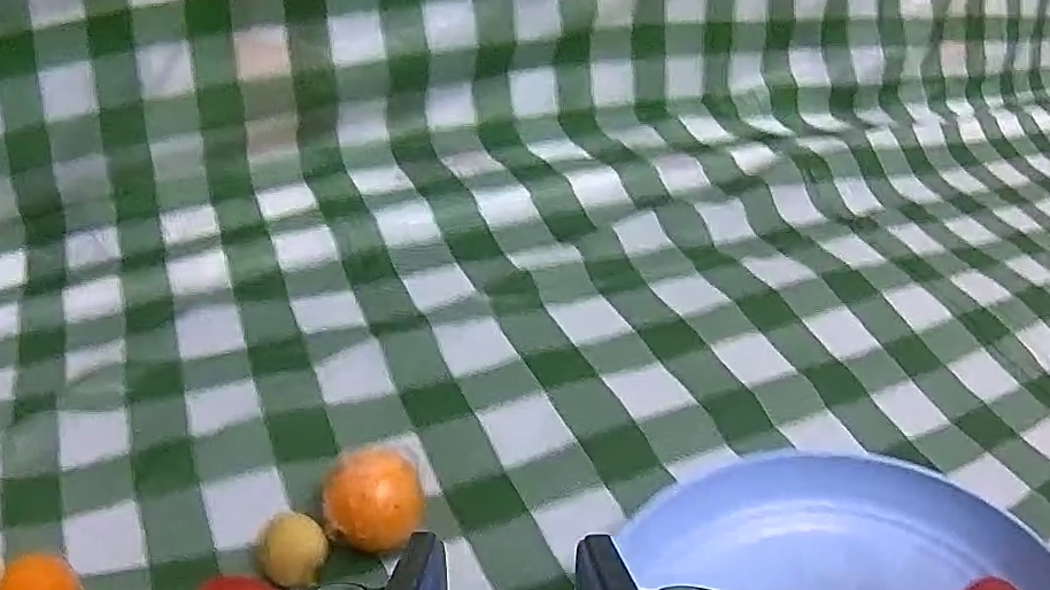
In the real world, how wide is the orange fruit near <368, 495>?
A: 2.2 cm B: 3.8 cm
B
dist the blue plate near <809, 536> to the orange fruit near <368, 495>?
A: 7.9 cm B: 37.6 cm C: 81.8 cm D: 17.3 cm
D
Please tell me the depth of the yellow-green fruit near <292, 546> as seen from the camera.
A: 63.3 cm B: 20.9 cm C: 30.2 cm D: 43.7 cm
C
